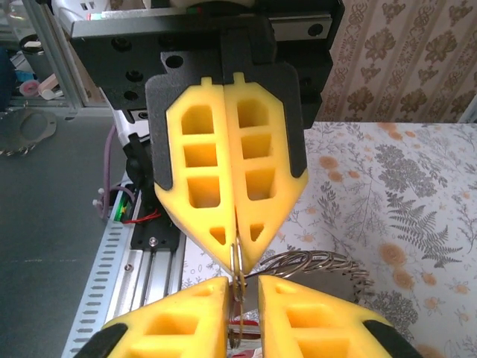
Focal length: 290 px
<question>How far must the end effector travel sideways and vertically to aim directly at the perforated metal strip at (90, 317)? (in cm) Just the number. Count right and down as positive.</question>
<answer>(-19.3, +24.6)</answer>
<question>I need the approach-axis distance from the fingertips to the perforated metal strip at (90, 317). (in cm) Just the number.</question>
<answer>19.2</answer>
